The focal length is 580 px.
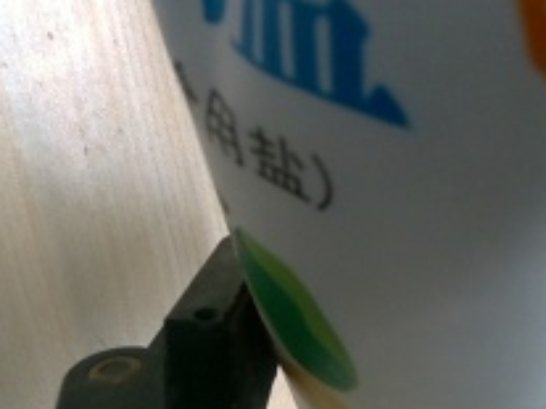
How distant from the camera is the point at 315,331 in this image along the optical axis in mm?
64

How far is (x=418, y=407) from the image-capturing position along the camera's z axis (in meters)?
0.061

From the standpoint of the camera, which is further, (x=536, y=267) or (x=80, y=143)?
(x=80, y=143)

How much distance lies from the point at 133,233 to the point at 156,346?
0.077 meters

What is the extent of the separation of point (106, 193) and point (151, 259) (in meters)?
0.020

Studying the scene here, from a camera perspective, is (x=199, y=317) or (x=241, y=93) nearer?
(x=241, y=93)

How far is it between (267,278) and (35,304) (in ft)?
0.290

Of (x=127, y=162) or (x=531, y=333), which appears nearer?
(x=531, y=333)

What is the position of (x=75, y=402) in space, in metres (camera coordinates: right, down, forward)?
(-0.022, 0.023, 0.070)

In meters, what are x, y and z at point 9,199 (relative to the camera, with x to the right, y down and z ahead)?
(-0.056, -0.001, 0.136)

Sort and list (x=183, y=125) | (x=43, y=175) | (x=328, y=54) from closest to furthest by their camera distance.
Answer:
(x=328, y=54) < (x=43, y=175) < (x=183, y=125)

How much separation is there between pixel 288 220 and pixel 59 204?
3.91 inches

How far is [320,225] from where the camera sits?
54 millimetres

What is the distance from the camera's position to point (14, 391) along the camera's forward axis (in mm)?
132

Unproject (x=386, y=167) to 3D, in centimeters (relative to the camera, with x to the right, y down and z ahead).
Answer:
(0.9, -0.3, 4.7)

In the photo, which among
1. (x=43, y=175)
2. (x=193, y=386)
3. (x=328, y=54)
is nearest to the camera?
(x=328, y=54)

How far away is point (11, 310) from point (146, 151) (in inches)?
1.95

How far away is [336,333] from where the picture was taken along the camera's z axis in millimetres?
62

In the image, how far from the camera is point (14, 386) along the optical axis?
0.132 m

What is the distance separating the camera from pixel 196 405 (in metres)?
0.079

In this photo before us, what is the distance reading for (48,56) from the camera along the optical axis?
0.144m

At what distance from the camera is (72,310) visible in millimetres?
142

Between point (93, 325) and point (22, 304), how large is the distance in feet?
0.055
